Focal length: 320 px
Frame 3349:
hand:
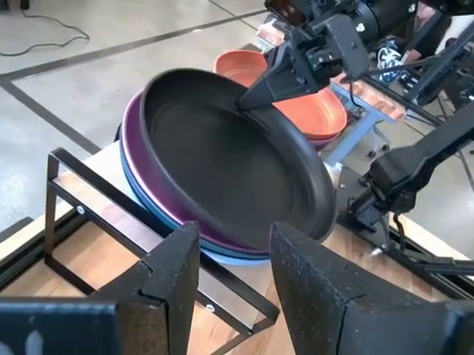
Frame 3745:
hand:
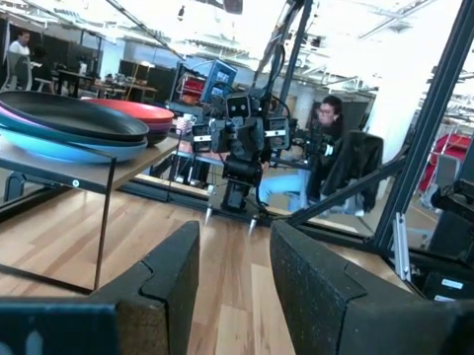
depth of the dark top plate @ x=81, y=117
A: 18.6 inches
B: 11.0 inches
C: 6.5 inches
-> A
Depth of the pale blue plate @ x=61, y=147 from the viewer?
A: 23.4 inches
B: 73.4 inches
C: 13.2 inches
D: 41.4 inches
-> C
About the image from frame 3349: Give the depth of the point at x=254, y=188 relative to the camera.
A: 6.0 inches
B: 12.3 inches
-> B
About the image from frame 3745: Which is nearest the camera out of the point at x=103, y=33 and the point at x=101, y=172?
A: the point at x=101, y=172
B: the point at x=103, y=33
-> A
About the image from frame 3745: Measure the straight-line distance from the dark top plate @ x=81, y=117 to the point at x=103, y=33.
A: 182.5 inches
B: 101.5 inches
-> A
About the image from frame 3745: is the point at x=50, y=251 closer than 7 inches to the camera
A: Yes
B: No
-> B
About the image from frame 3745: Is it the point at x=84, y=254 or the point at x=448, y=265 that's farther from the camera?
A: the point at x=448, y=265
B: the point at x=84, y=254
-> A
